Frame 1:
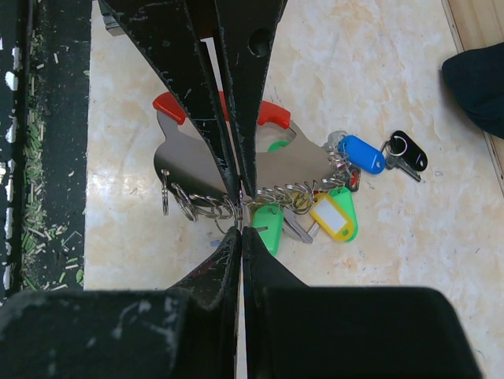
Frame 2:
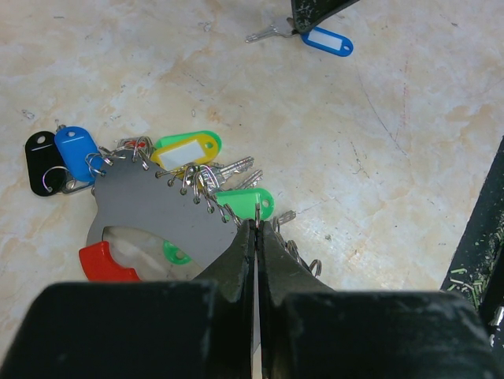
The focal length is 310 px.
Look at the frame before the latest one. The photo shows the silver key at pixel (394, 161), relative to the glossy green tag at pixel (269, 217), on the right.
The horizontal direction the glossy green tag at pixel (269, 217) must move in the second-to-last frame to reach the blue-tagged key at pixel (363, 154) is right.
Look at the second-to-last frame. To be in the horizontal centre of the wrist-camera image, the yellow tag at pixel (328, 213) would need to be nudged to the left.
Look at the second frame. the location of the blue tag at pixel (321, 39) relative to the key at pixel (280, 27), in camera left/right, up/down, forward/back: 3.6 centimetres to the right, 1.2 centimetres down and 0.2 centimetres back
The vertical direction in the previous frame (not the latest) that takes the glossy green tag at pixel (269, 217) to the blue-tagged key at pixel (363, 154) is up.
